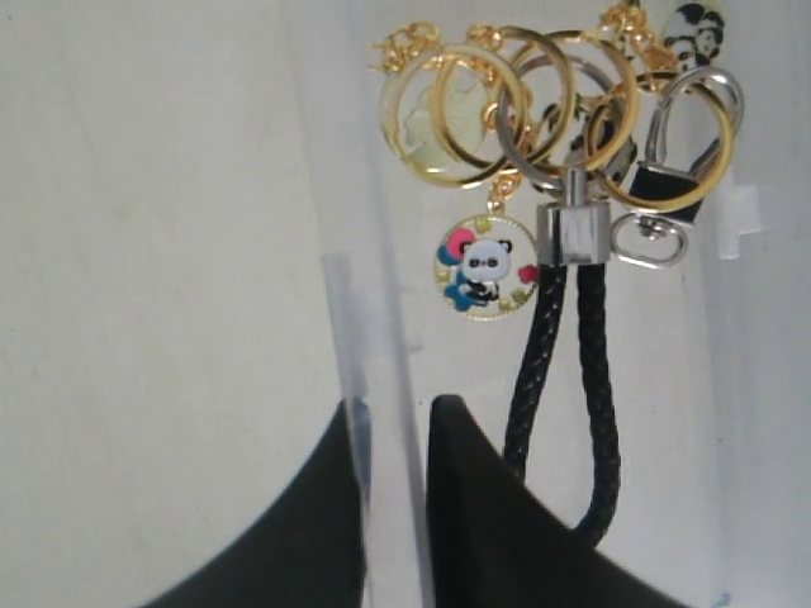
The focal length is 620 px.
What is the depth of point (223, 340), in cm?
23.4
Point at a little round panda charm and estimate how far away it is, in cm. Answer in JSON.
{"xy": [488, 269], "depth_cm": 14.4}
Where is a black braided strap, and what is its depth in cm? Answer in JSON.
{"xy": [563, 379], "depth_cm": 24.1}
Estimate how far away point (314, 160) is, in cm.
22.3
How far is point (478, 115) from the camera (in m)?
0.138
